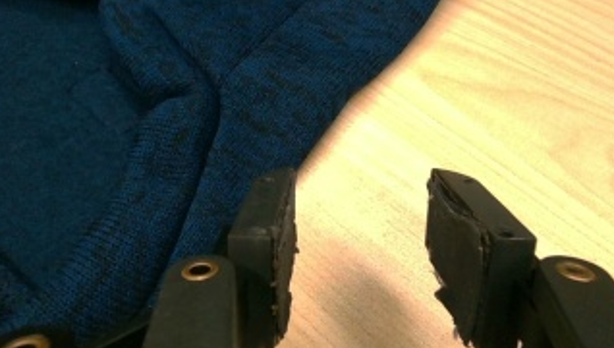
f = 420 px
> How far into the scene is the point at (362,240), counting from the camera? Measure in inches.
The point at (362,240) sits about 5.2 in away.
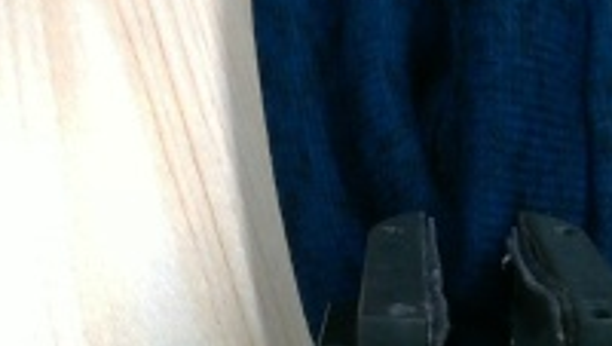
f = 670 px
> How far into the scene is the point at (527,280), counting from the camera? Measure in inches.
The point at (527,280) sits about 3.2 in away.
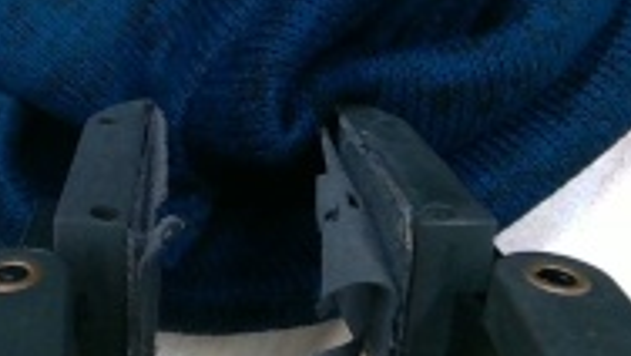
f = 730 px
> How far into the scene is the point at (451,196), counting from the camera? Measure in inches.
The point at (451,196) sits about 3.2 in away.
